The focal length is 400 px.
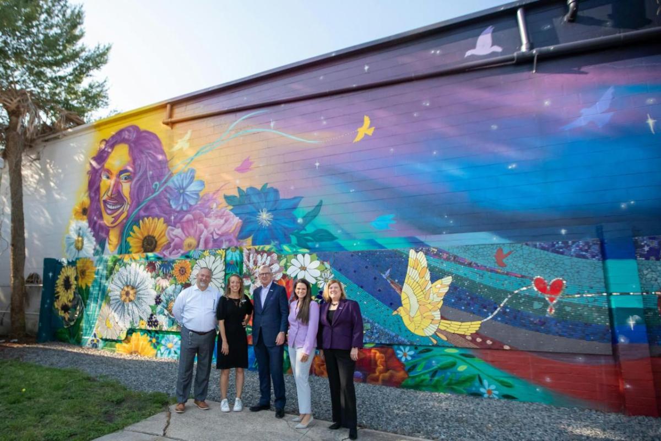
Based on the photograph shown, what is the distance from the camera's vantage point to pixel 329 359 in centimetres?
420

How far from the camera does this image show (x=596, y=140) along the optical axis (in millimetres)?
5512

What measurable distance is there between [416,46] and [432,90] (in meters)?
0.91

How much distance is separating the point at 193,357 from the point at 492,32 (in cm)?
647

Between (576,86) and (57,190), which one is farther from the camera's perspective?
(57,190)

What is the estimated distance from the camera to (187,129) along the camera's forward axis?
8.97m

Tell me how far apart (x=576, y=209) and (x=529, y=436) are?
10.2ft

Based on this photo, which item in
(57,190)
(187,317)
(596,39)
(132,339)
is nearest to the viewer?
(187,317)

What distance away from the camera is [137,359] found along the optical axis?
7.56 m

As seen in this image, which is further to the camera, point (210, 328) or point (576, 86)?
point (576, 86)

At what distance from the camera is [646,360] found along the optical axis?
4.67 metres

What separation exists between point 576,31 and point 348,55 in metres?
3.64

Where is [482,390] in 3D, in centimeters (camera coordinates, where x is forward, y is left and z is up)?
(538, -206, -230)

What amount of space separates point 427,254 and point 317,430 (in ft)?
9.84

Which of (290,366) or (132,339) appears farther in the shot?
(132,339)

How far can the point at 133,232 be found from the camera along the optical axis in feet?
30.3

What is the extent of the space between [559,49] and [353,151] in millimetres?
3434

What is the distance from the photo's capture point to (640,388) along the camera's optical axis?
465cm

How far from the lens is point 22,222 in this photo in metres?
9.65

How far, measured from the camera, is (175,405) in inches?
186

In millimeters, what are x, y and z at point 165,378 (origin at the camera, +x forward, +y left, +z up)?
(6023, 2506, -2406)

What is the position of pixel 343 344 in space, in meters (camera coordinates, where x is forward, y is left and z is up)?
(4.05, -0.13, -1.27)

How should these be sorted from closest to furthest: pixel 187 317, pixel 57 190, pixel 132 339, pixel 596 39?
1. pixel 187 317
2. pixel 596 39
3. pixel 132 339
4. pixel 57 190
